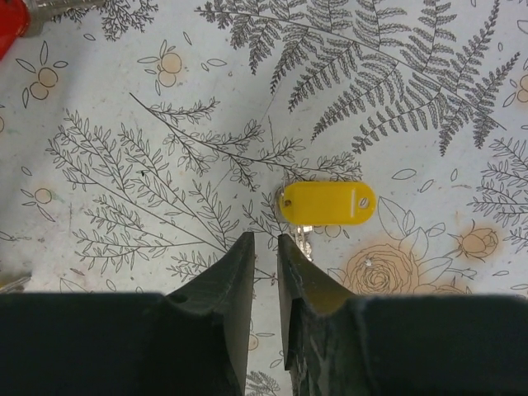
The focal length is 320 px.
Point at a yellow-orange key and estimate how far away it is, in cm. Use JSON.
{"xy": [308, 202], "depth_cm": 15.6}
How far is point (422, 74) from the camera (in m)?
0.158
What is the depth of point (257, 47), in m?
0.155
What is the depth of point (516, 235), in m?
0.169
